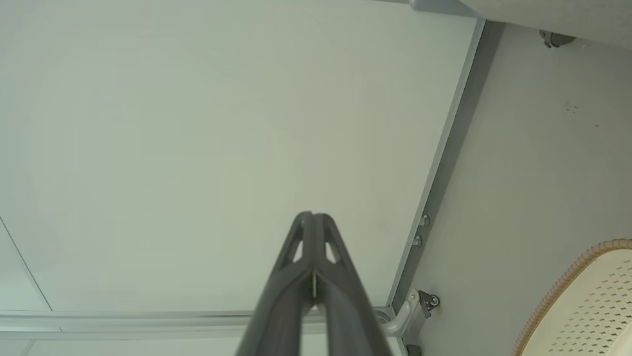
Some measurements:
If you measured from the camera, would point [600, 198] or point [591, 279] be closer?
Point [591, 279].
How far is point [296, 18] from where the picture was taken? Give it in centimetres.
66.2 cm.
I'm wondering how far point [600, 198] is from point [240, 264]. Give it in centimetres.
86.5 cm.
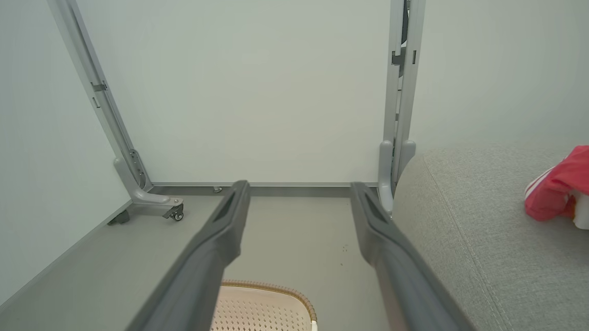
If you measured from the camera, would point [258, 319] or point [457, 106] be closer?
Point [258, 319].
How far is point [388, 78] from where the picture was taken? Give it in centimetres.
73.2 cm.
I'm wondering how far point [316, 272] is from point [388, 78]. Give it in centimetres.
58.4 cm.
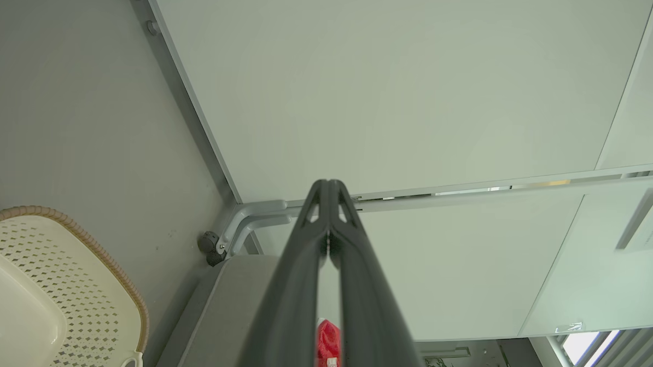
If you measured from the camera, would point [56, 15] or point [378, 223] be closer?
Point [56, 15].
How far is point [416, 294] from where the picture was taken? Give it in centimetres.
121.6 cm.
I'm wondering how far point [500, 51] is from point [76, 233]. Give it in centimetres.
88.1 cm.
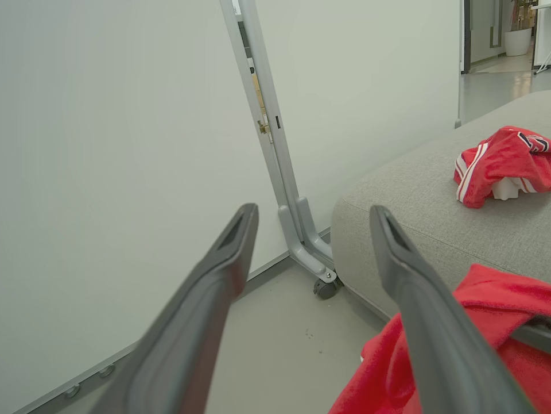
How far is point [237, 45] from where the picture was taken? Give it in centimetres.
68.7 cm.
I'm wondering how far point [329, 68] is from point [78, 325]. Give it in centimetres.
93.3 cm.
